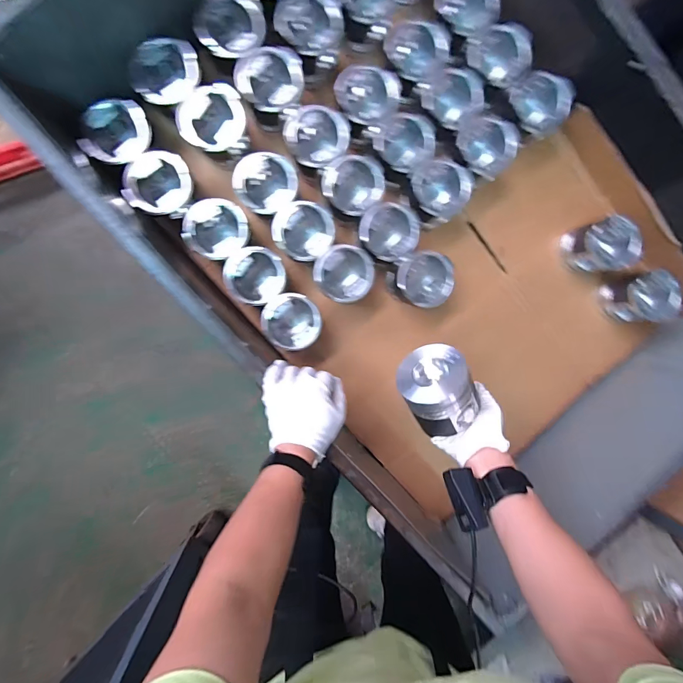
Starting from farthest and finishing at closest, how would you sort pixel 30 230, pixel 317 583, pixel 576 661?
1. pixel 30 230
2. pixel 317 583
3. pixel 576 661

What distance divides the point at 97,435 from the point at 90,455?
0.069m

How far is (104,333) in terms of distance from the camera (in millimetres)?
1261

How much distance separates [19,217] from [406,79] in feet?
3.739

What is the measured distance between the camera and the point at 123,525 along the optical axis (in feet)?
4.174

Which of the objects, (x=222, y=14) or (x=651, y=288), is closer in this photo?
(x=222, y=14)

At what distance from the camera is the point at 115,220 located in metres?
0.486

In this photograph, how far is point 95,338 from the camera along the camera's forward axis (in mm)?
1253

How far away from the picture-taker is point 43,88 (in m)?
0.546

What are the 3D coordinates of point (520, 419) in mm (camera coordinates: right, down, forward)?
(375, 164, 786)

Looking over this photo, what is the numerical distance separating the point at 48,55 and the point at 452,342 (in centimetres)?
80.8

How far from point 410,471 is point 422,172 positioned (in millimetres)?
584

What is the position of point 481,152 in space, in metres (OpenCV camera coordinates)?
(0.262, -0.354, 0.703)

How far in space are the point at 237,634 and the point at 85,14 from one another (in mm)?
772

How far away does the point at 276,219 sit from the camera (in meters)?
0.630

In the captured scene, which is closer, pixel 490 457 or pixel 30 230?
pixel 490 457

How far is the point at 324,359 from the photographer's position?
76.8 centimetres

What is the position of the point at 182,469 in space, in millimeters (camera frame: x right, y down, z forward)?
(-499, 400, 1176)

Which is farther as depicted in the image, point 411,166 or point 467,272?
point 467,272

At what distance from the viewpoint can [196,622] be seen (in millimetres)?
275

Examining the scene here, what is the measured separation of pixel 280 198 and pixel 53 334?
1008 millimetres

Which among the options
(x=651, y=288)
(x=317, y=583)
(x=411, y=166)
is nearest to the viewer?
(x=317, y=583)

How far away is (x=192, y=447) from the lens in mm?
1193
